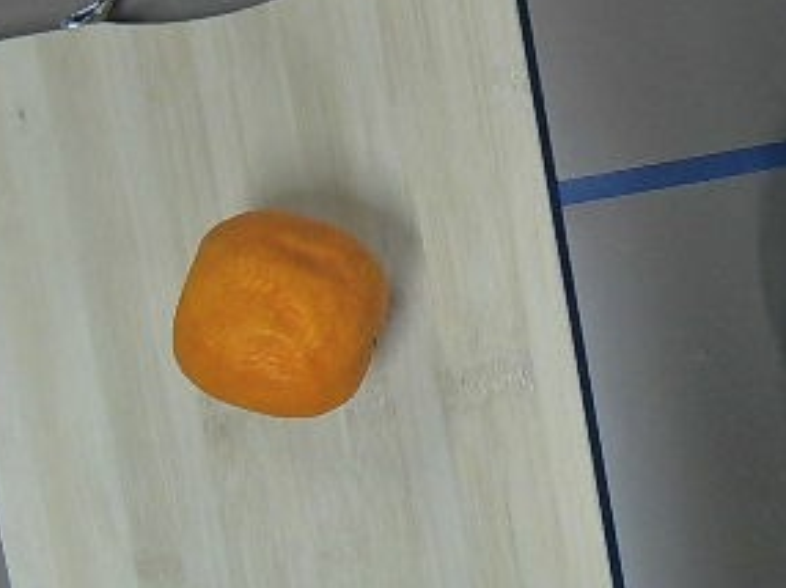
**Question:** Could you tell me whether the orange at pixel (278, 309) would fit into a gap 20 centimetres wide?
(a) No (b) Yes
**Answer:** b

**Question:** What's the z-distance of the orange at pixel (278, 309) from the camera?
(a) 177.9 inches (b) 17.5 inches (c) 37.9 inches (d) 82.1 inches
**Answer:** b

